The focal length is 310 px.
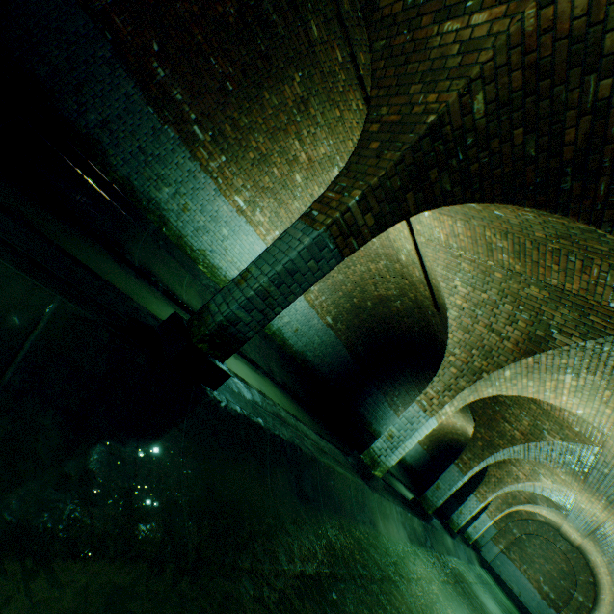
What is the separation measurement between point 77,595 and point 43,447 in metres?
0.68

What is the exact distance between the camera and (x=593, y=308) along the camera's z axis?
439 centimetres

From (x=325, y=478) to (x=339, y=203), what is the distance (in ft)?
12.4

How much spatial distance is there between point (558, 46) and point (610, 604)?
2009 centimetres

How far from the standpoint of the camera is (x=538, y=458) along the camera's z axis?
31.3 ft

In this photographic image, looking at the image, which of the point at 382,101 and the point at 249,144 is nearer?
the point at 382,101

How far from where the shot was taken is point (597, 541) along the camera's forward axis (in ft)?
41.5

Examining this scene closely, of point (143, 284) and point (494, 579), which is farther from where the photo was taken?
point (494, 579)

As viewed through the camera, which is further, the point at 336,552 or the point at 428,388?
the point at 428,388

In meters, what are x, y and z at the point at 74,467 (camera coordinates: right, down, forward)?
(-1.24, 0.85, 1.64)

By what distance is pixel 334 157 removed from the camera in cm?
676

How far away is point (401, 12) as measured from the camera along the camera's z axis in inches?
120

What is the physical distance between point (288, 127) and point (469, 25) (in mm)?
4637

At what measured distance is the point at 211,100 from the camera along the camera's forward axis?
6.11 m

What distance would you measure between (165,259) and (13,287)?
528cm

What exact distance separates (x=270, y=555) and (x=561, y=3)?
4.57m

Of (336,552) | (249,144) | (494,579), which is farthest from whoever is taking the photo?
(494,579)

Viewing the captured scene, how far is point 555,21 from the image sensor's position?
7.12ft

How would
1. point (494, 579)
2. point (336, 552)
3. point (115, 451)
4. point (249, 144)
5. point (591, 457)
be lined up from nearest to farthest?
point (115, 451) → point (336, 552) → point (249, 144) → point (591, 457) → point (494, 579)

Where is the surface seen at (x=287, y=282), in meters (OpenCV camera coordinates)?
(-0.19, -0.24, 3.04)

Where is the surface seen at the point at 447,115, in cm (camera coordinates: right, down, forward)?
(121, -165, 266)

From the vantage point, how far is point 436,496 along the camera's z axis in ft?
31.2

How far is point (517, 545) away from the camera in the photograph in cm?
1868
